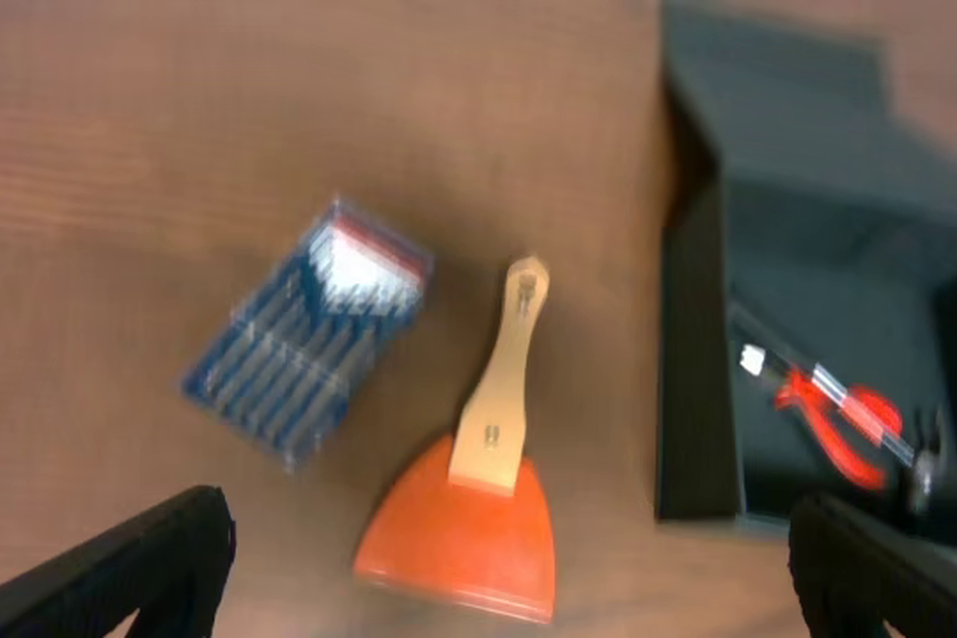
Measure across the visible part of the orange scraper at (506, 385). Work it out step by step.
True span: about 18.0 cm
Endpoints: (451, 597), (539, 261)
Span in pixels = sqrt((539 - 451)^2 + (597 - 261)^2) = 347 px
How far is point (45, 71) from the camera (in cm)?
34.1
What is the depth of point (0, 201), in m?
0.306
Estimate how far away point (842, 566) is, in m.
0.080
